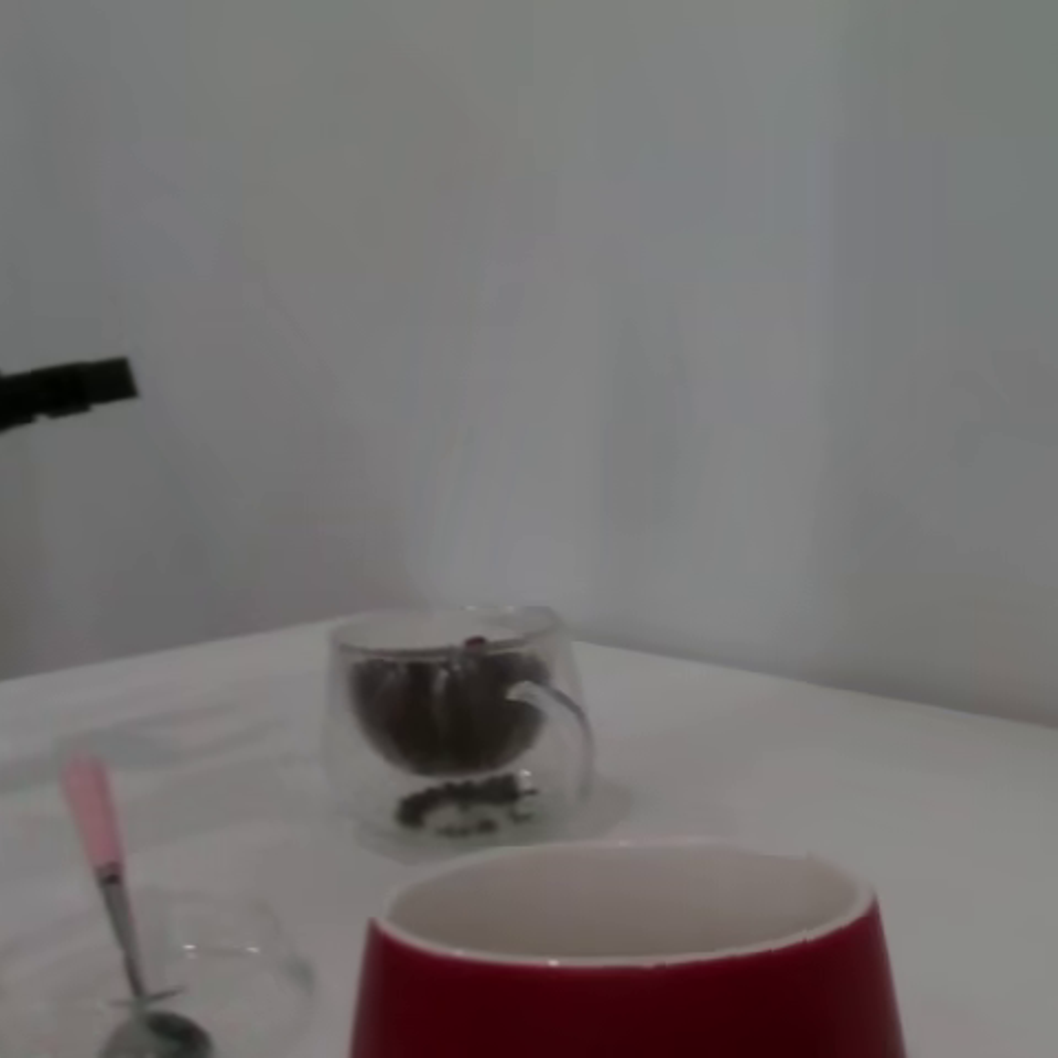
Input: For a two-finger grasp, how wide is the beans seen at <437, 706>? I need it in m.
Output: About 0.056 m across.
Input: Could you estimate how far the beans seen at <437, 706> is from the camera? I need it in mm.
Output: Roughly 469 mm from the viewpoint.
